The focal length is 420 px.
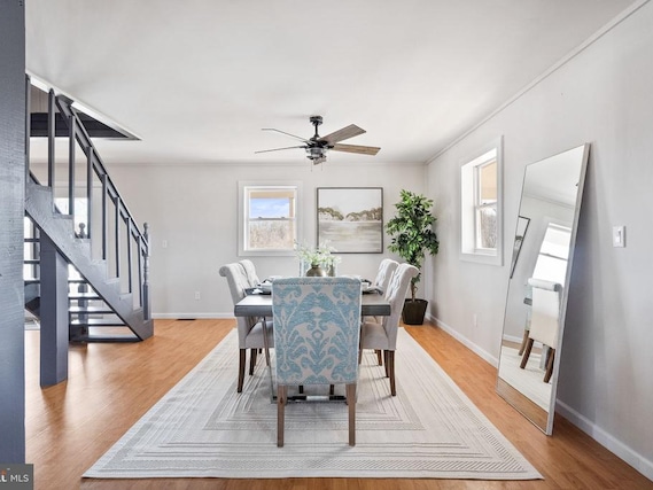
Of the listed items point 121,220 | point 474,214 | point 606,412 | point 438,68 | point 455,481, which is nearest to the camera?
point 455,481

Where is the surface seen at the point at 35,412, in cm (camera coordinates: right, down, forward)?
(-202, 116, 286)

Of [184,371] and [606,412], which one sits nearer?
[606,412]

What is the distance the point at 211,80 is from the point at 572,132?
8.53 ft

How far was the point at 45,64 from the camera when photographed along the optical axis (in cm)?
290

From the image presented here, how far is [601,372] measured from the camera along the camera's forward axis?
2.47 meters

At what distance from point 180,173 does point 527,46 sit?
17.1ft

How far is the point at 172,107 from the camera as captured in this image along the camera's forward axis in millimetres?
3818

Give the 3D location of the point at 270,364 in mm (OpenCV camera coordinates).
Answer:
(-503, 1063, 3701)

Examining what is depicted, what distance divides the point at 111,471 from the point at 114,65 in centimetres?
258

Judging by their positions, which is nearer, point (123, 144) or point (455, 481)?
point (455, 481)

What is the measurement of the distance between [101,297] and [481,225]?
162 inches

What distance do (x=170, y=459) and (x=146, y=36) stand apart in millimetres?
2437

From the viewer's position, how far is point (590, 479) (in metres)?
2.08

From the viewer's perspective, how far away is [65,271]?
3.66 m

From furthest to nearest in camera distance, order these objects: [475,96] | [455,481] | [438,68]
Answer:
[475,96]
[438,68]
[455,481]

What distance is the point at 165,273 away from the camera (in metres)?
6.44

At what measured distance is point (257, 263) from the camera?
6436 millimetres

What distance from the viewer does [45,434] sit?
252 cm

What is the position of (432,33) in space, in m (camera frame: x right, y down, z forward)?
(0.63, -1.26, 2.48)

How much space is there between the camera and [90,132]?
484 centimetres

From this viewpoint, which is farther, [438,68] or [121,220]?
[121,220]

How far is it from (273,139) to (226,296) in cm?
268
